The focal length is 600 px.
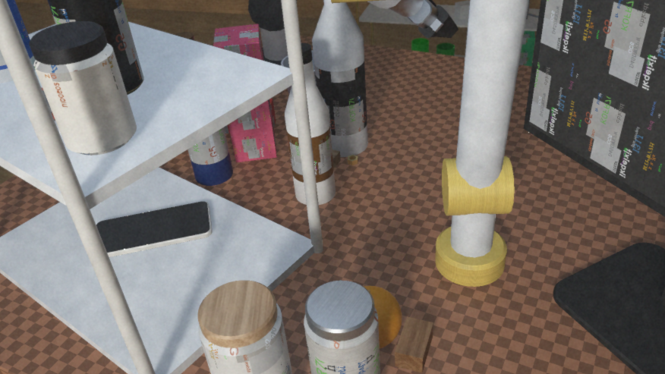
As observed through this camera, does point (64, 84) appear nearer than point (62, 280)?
Yes

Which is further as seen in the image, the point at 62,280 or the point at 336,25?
the point at 336,25

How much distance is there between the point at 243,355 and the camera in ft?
1.701

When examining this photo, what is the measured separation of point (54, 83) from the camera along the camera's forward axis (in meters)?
0.488

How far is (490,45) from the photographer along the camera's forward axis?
532 millimetres

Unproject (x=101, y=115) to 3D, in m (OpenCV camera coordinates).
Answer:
(-0.195, -0.060, 0.511)

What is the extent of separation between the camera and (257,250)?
2.578 feet

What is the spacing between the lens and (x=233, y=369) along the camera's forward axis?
1.738ft

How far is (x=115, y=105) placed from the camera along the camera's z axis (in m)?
0.517

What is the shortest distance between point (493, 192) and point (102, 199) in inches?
15.53

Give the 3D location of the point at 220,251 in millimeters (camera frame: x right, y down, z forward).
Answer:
(-146, 84, 790)

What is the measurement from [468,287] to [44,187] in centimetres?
47.6

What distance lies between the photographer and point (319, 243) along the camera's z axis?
2.571 feet

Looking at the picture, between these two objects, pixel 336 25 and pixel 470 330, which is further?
pixel 336 25

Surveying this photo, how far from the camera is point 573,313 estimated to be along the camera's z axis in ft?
2.200

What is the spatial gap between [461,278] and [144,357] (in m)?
0.364

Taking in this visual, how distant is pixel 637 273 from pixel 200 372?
51.5 centimetres
